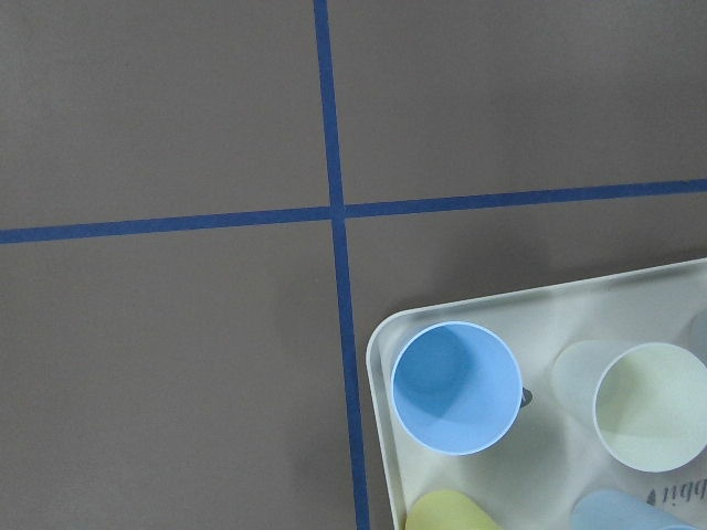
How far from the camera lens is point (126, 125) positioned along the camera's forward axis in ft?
1.218

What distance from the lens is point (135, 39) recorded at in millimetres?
372

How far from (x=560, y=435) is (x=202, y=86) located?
0.368 m

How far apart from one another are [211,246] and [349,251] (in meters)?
0.100

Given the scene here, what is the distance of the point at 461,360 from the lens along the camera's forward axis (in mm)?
374

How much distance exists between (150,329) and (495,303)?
9.89 inches

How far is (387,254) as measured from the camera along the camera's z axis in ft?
1.245

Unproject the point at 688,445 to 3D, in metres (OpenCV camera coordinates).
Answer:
(0.201, 0.107, 0.307)

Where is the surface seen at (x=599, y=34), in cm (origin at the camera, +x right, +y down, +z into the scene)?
(18.6, -17.8, 38.9)

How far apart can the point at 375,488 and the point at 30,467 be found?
0.247 m

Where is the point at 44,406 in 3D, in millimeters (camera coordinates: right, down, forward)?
(-221, 99, 366)

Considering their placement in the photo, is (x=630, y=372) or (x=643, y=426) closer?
(x=643, y=426)

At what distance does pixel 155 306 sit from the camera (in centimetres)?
37.1

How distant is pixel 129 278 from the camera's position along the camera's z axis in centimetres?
37.0

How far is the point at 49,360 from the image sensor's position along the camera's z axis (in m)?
0.367

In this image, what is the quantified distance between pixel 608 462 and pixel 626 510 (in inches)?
1.84

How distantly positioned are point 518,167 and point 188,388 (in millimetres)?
293

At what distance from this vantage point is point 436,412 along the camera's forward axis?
352mm

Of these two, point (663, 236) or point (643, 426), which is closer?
point (643, 426)

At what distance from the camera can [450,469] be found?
14.80 inches
